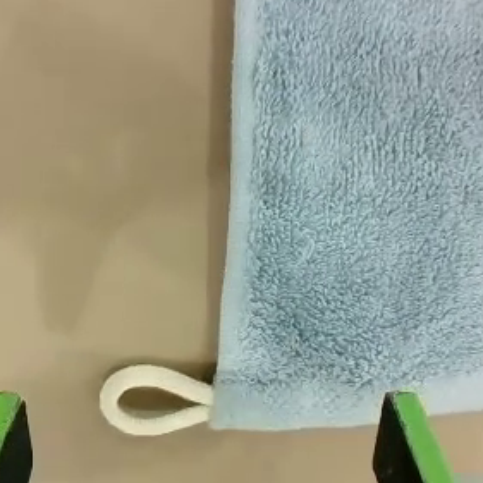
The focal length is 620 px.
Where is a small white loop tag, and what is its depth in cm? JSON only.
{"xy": [157, 377], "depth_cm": 17.1}
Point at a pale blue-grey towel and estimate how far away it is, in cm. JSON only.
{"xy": [478, 220], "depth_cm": 15.8}
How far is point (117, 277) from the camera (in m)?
0.161
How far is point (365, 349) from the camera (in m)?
0.173
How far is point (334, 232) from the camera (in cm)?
15.8
